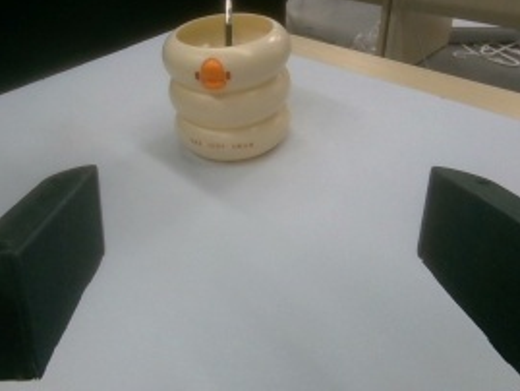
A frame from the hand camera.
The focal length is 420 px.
gripper aperture needed for the cup in metres? Round it. Answer: 0.09
What's your best estimate of how long the cup is in metres? Round it. Answer: 0.14
Estimate the camera's range to the cup. In metres, please. Round it. Answer: 0.31
